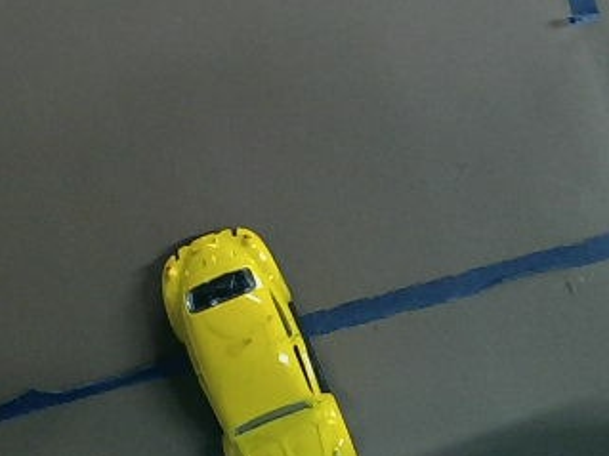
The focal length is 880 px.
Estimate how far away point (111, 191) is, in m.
0.359
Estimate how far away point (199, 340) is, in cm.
31.7
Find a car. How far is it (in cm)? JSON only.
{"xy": [285, 441], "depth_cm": 32.3}
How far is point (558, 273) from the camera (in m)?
0.347
